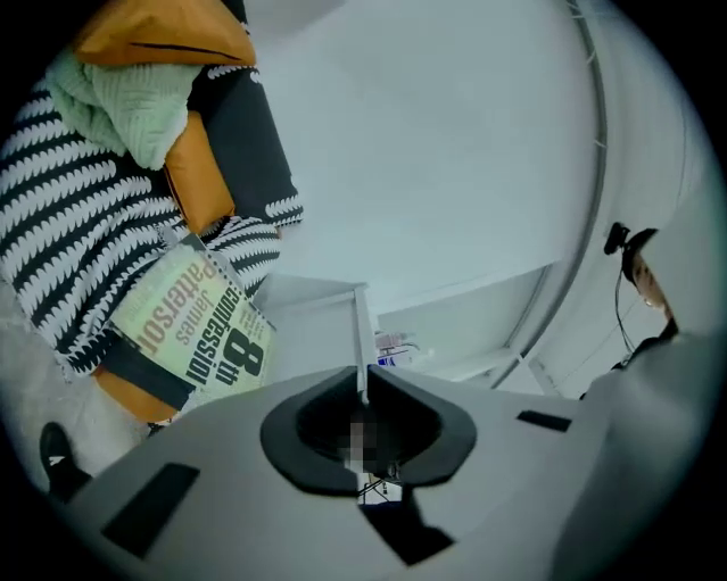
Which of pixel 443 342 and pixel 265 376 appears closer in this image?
pixel 265 376

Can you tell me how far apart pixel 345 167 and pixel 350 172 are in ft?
0.09

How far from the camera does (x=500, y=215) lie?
27.13 inches

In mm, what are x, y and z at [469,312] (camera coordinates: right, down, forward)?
(907, 189, 1332)

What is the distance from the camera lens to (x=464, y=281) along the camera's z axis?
3.018 ft

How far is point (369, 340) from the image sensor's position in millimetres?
613

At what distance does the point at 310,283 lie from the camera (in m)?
0.81

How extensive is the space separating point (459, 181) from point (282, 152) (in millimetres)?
685

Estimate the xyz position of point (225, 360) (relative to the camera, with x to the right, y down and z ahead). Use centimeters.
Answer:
(-20.2, 10.5, 20.2)

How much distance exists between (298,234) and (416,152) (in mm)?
558

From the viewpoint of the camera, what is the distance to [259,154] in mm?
397

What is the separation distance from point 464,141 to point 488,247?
1.802 feet

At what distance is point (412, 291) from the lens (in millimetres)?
913

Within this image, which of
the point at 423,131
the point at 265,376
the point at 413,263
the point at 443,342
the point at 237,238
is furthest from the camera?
the point at 443,342

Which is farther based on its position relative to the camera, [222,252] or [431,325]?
[431,325]

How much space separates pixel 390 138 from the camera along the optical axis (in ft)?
1.56

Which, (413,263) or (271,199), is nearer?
(271,199)

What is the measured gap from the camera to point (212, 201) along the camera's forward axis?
33.4 cm

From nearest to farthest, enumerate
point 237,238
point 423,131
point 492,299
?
point 237,238 < point 423,131 < point 492,299

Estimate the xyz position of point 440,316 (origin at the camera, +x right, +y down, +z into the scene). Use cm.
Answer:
(62.6, 21.4, 131.2)

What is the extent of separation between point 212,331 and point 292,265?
0.58 meters

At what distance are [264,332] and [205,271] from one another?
16.3cm

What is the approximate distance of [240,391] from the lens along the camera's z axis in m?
0.21
